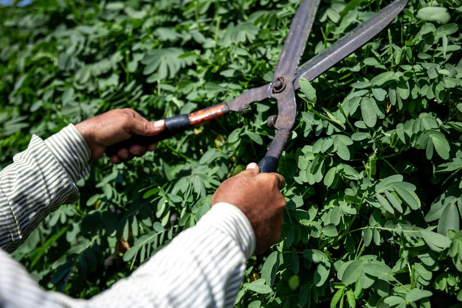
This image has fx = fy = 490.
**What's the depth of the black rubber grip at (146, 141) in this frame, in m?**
Roughly 0.739 metres from the viewpoint.

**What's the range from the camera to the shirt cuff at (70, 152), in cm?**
Roughly 69.9 centimetres from the viewpoint.

